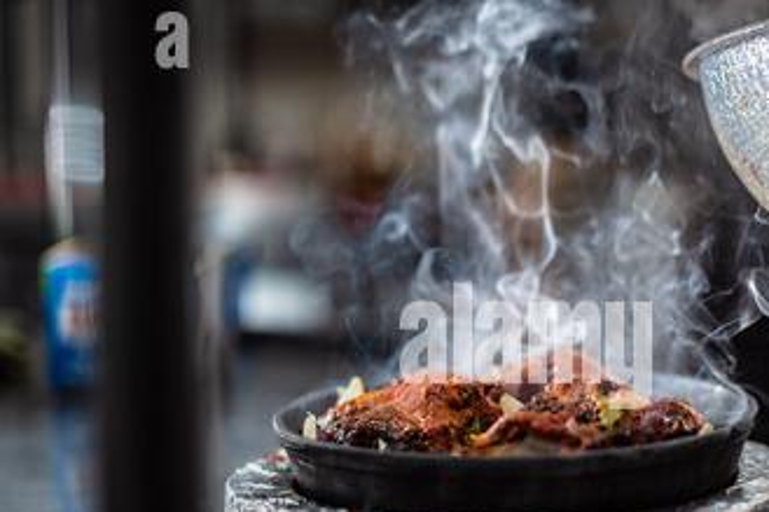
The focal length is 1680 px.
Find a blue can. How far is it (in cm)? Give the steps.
Position in the image: (71, 314)
Edges: (68, 241), (71, 389)
Size in pixels = √((71 - 68)² + (389 - 241)²) = 148 px
Physical size ≈ 13.2 cm
Distance = focal length × physical size / size in pixels = 1680 × 13.2 / 148 = 149.8 cm
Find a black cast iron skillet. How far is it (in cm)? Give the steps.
Position in the image: (527, 473)
Edges: (298, 478), (737, 459)
Size in pixels = √((737 - 298)² + (478 - 459)²) = 439 px
Physical size ≈ 19.6 cm
Distance = focal length × physical size / size in pixels = 1680 × 19.6 / 439 = 75.0 cm
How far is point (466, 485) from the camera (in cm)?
73.9
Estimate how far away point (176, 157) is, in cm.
54.7
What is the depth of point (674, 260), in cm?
99.6
